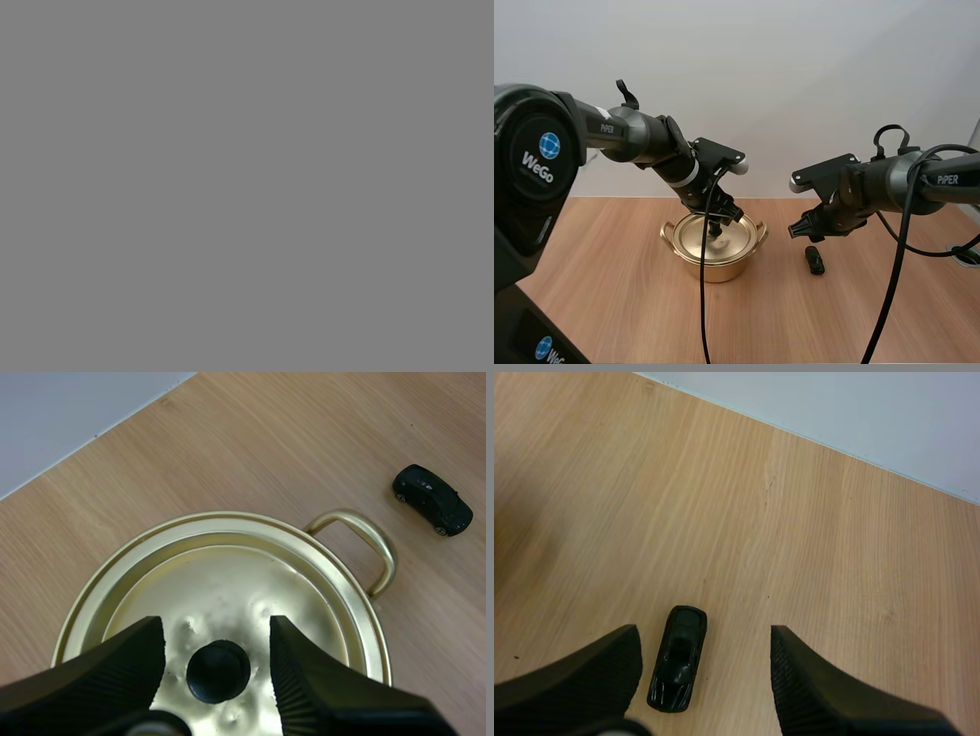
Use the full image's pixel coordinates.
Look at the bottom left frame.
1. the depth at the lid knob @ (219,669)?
About 126 millimetres
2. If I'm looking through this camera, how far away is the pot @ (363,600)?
About 159 millimetres
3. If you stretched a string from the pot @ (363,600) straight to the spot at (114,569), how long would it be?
About 138 millimetres
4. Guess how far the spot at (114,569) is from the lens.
About 165 millimetres
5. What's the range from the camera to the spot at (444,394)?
About 285 millimetres
